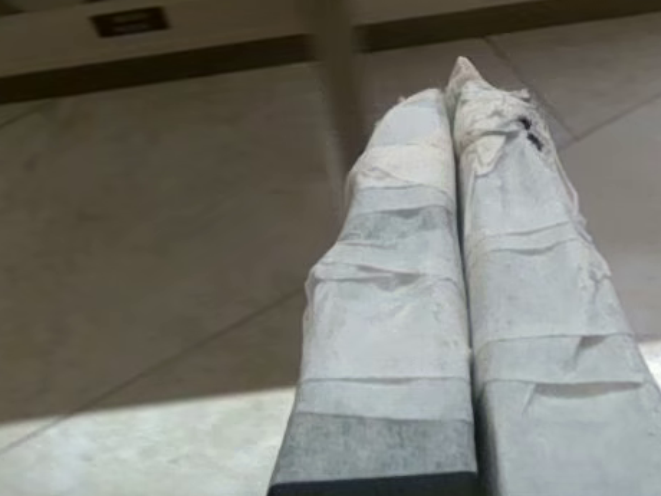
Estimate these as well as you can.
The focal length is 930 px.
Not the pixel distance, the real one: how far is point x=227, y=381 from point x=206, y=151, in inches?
Roughly 9.8 in in a straight line.
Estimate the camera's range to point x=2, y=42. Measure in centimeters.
Around 92.1 cm.
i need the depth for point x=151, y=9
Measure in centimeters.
I'd say 88.5 cm.
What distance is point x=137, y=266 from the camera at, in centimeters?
Close to 87.5 cm.
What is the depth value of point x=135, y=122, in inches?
Around 37.9 in.
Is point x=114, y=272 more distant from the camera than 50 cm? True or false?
true
